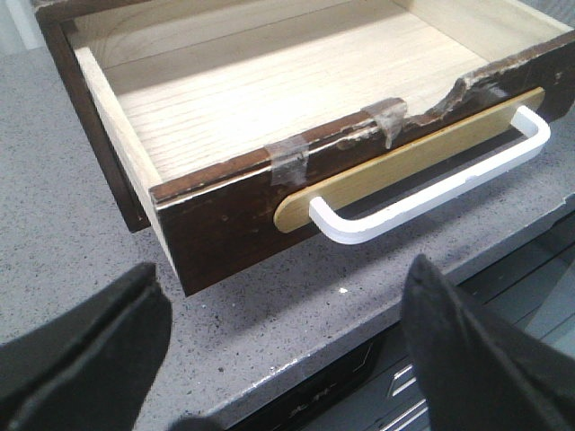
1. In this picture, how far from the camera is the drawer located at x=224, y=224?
216 mm.
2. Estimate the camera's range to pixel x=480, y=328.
80 mm.
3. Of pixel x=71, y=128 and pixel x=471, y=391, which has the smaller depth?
Pixel x=471, y=391.
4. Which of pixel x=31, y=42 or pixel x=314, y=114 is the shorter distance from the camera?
Pixel x=314, y=114.
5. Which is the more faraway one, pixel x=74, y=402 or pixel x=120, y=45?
Pixel x=120, y=45.
